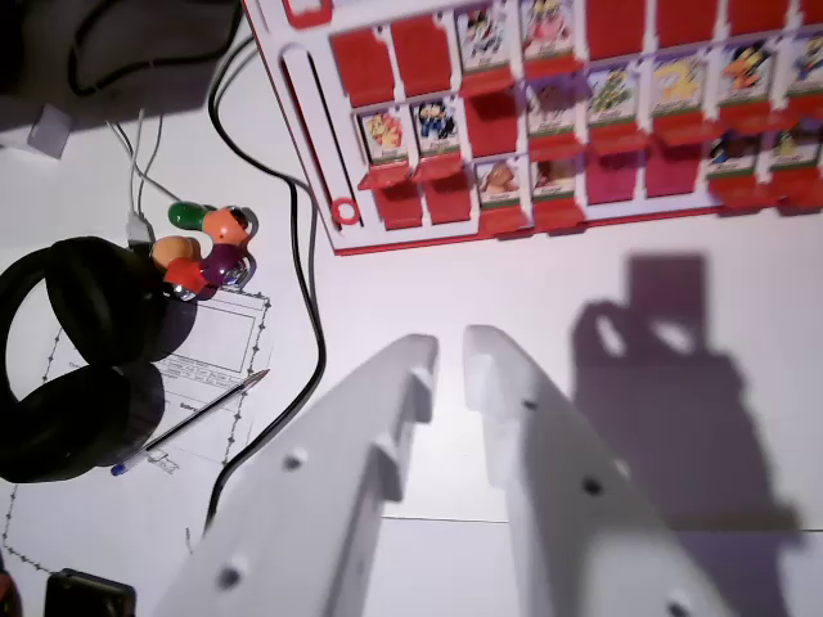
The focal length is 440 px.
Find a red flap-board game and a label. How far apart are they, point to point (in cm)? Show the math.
Red flap-board game: pixel (512, 118), depth: about 24.2 cm
Label: pixel (481, 26), depth: about 22.0 cm
Gap in the image plane: about 4.2 cm
Depth gap = 24.2 - 22.0 = 2.2 cm
Straight-line distance = sqrt(gap in the image plane^2 + depth gap^2) = sqrt(4.2^2 + 2.2^2) = 4.7 cm
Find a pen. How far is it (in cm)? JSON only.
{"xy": [247, 384], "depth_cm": 31.7}
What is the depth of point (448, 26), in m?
0.222
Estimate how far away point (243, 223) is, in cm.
32.9
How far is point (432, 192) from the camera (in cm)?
27.2
